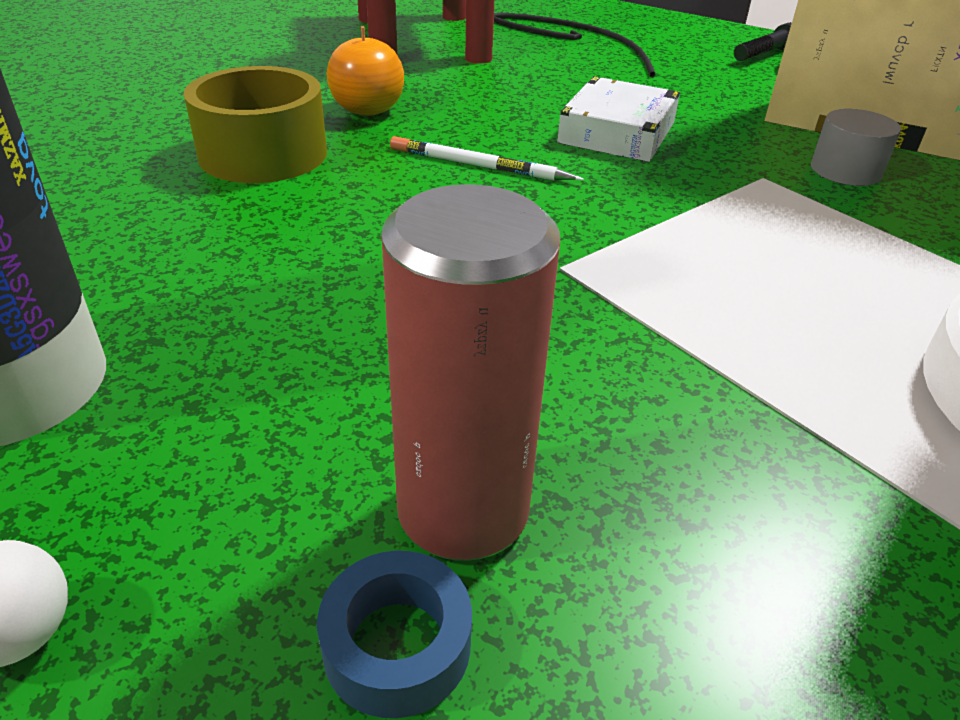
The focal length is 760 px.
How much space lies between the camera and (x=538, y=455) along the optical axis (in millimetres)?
336

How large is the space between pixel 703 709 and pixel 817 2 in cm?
52.9

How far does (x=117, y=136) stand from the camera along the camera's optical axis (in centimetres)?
57.3

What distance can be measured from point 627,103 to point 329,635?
0.473 metres

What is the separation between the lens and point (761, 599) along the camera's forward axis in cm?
28.3

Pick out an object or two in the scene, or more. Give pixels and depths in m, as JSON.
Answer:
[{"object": "can", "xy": [467, 362], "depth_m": 0.225}]

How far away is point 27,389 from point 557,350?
0.242 metres

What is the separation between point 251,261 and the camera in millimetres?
448

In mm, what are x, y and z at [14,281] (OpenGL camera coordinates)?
(-183, 31, -299)

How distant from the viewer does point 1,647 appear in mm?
235

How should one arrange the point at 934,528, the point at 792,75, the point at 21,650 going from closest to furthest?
1. the point at 21,650
2. the point at 934,528
3. the point at 792,75

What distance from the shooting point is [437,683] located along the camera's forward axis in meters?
0.240

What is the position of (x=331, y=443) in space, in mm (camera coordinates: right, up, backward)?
(-66, -37, -337)

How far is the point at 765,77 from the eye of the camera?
71.8 centimetres

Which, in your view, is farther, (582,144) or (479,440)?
(582,144)

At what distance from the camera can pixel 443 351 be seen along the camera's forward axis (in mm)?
224

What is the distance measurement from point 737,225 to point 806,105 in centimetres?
19.2
